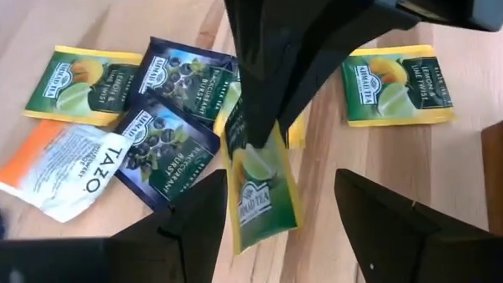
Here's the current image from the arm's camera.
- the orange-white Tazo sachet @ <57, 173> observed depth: 18 centimetres
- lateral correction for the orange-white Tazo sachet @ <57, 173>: left
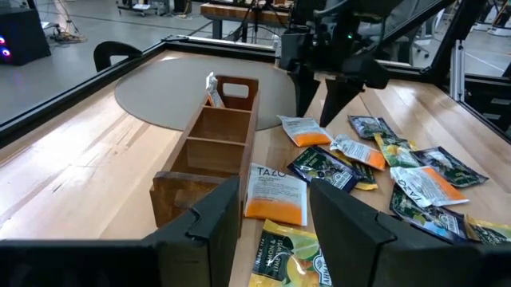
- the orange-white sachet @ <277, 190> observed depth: 30 centimetres
